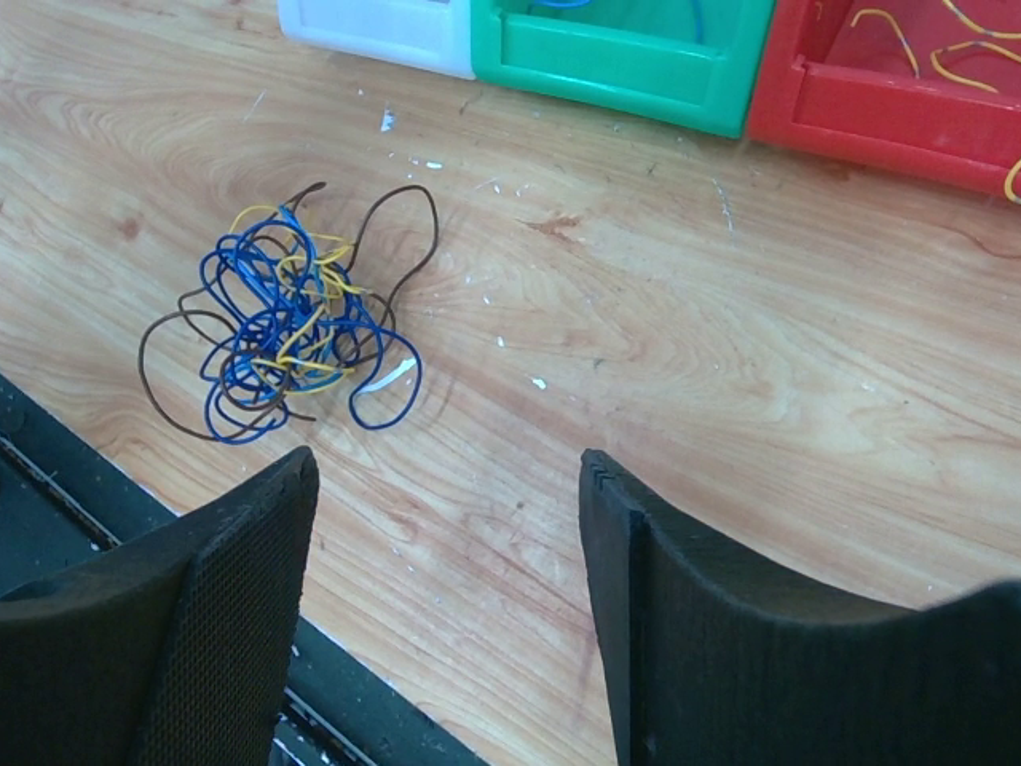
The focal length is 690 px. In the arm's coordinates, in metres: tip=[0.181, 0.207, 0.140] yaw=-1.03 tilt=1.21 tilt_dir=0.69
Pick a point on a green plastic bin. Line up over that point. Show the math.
Green plastic bin: pixel (654, 59)
Where the gripper would land: (583, 527)
Gap right in the picture ≈ 0.046 m
Gap up in the picture ≈ 0.166 m
Picture right, in the arm's axes = (cos(yaw), sin(yaw)) = (cos(-1.03), sin(-1.03)) = (0.515, -0.857)
Picture up, in the arm's axes = (-sin(yaw), cos(yaw)) = (0.857, 0.515)
Move = gap right · picture right + gap up · picture up = 0.046 · (0.515, -0.857) + 0.166 · (0.857, 0.515) = (0.166, 0.046) m
Target = tip + move = (0.181, 0.207) + (0.166, 0.046) = (0.347, 0.253) m
Length of the move = √(0.166² + 0.046²) = 0.172 m
Lined up before moving (within 0.02 m)? 0.172 ≥ 0.02, so no
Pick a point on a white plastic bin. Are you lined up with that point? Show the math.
White plastic bin: pixel (410, 32)
Where the gripper would land: (583, 527)
Gap right in the picture ≈ -0.059 m
Gap up in the picture ≈ 0.220 m
Picture right, in the arm's axes = (cos(yaw), sin(yaw)) = (cos(-1.03), sin(-1.03)) = (0.515, -0.857)
Picture up, in the arm's axes = (-sin(yaw), cos(yaw)) = (0.857, 0.515)
Move = gap right · picture right + gap up · picture up = -0.059 · (0.515, -0.857) + 0.220 · (0.857, 0.515) = (0.158, 0.164) m
Target = tip + move = (0.181, 0.207) + (0.158, 0.164) = (0.339, 0.371) m
Length of the move = √(0.158² + 0.164²) = 0.228 m
Lined up (within 0.02 m)? 0.228 ≥ 0.02, so no
